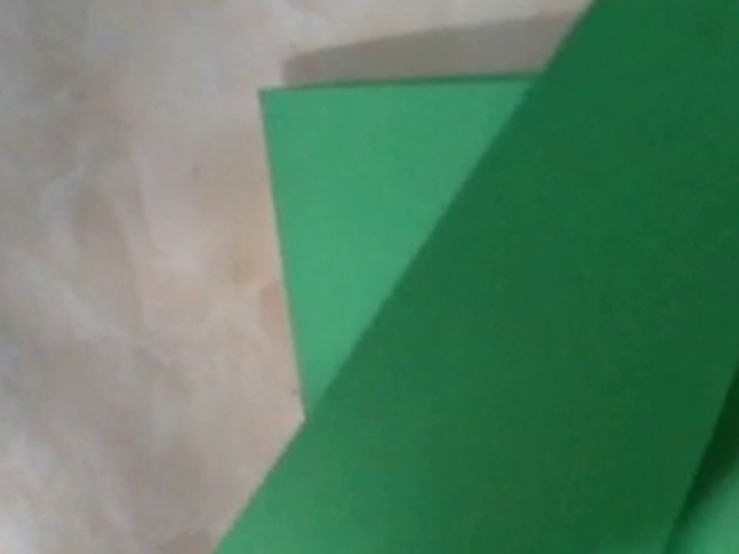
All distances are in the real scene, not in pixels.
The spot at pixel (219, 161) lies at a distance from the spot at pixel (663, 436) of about 84 mm.
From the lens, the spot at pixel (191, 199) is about 162 mm away.
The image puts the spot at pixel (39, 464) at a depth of 232 mm.
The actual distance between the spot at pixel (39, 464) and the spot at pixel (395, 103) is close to 143 mm.
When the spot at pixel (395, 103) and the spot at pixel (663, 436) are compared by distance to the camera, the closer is the spot at pixel (663, 436).
